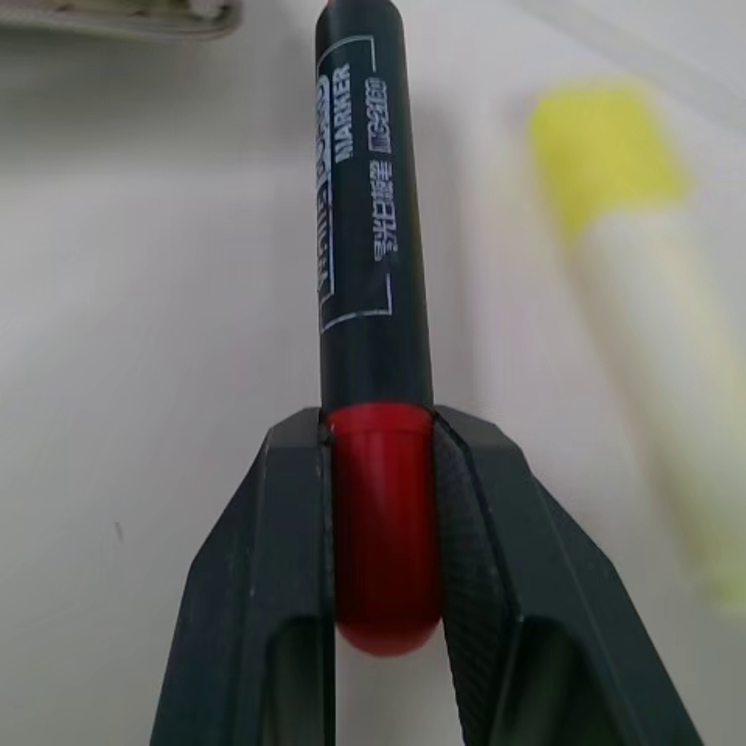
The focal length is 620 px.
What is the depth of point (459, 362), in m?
0.12
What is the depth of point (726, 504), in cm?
10.1
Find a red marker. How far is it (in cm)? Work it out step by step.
Position in the image: (361, 258)
Endpoints: (320, 329), (426, 325)
Span in the image = √((426 − 320)² + (329 − 325)²) = 106 px
Real span ≈ 1.6 cm
Distance from the camera = focal length × real span / span in the image = 620 × 1.6 / 106 = 9.4 cm
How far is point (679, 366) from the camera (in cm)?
11.2
